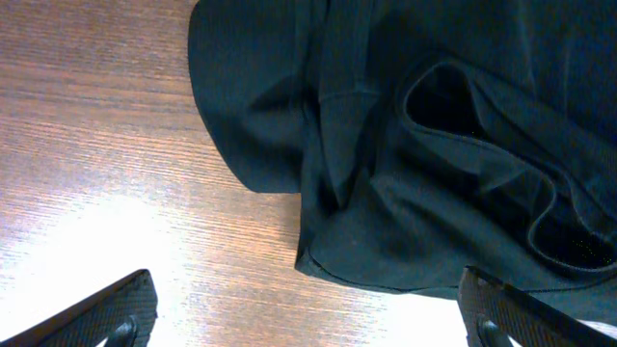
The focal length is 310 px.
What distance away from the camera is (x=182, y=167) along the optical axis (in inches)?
7.79

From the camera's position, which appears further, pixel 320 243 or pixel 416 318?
pixel 416 318

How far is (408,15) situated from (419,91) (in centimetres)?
3.8

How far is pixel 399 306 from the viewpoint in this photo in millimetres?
212

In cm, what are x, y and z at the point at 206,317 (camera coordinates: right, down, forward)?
(-7.3, 10.2, 22.1)

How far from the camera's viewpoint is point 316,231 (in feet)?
0.596

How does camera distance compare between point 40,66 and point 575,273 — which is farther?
point 40,66

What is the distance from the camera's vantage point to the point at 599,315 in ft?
0.561

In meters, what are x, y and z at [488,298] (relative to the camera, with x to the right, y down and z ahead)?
(0.046, 0.032, 0.080)

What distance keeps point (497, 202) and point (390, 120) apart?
7.6cm

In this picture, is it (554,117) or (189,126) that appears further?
(189,126)

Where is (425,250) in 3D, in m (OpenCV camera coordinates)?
(0.060, 0.040, 0.162)

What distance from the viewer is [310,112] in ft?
0.533

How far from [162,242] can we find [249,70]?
12.9cm

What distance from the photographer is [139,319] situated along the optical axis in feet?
0.283

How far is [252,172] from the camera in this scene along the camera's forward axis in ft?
0.597

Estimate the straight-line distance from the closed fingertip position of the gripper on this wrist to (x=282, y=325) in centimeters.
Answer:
14.5

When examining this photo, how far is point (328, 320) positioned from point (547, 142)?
0.555 ft

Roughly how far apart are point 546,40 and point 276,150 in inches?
5.73

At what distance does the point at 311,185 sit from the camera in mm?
173

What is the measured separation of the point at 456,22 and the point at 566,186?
3.71 inches

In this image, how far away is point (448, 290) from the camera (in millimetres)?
178

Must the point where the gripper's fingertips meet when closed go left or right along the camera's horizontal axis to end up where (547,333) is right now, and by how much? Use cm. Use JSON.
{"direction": "right", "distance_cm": 4.8}

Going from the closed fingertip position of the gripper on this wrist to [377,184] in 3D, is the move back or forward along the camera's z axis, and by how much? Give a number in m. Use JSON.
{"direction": "forward", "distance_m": 0.061}

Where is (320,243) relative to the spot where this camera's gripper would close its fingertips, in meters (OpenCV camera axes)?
(0.007, 0.004, 0.074)
